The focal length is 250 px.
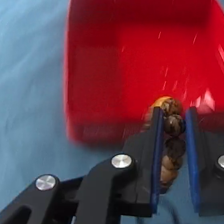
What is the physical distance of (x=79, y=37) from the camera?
1.222 ft

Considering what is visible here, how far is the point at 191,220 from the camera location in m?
0.25

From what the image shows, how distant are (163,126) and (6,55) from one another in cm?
31.0

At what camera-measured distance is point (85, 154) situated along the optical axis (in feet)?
0.94

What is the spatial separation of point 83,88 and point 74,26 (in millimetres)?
118

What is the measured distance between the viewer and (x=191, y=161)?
8.2 cm

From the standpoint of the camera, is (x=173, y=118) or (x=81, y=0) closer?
(x=173, y=118)

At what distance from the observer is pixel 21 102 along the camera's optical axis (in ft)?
1.01

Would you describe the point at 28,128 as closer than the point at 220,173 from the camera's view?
No

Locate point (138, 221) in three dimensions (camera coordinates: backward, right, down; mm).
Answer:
(-252, 22, 121)

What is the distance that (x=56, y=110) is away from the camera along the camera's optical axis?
0.31 meters

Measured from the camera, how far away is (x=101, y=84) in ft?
1.09

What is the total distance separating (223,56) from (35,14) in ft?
1.09

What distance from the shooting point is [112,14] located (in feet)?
1.28

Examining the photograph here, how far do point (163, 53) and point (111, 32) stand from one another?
91 millimetres

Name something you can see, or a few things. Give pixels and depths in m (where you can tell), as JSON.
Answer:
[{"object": "brown wooden bead bracelet", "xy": [172, 145]}, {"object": "empty red box", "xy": [156, 49], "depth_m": 0.376}]

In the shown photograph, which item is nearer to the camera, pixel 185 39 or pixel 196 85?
pixel 196 85

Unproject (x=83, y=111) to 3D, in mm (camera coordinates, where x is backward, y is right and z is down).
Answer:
(-311, -36, 1)
